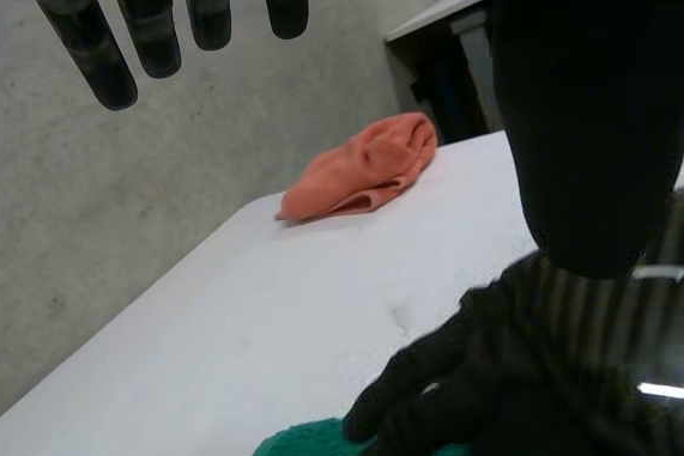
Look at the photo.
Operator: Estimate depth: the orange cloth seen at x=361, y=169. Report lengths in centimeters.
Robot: 63.0 cm or so.
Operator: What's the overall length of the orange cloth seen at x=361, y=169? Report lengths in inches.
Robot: Approximately 10.1 in.
